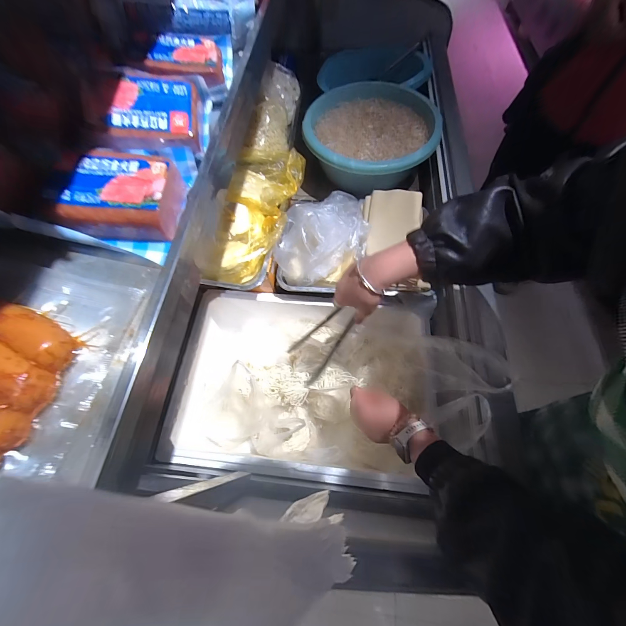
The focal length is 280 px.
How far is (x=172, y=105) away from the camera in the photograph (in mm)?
267

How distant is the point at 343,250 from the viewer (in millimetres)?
678

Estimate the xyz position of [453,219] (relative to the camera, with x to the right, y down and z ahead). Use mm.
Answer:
(177, -118, 358)

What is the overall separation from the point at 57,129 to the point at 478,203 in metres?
0.440

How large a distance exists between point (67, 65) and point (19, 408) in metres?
0.318

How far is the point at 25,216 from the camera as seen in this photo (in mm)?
220

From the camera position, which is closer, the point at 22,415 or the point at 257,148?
the point at 22,415

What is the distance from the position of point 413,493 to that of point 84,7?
0.860m

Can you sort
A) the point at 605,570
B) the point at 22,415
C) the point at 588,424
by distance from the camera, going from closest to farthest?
1. the point at 22,415
2. the point at 605,570
3. the point at 588,424

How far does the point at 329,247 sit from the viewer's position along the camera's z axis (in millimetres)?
639

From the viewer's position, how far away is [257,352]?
884 mm

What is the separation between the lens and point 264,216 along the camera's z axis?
66.0 cm

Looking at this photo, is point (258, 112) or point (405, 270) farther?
point (258, 112)

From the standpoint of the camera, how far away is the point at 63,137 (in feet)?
0.807

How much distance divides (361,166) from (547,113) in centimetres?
53.4

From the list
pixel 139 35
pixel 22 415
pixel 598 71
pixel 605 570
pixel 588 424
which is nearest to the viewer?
pixel 22 415

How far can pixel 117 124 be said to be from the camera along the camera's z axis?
258 mm

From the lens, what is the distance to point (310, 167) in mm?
938

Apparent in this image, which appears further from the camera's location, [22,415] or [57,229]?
[57,229]

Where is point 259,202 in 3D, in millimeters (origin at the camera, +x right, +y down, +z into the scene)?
(-129, -266, 681)

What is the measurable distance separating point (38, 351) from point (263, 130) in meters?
0.772

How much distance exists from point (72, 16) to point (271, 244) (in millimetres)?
414

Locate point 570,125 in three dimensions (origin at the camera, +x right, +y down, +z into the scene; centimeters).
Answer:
(68.6, -50.1, 75.6)
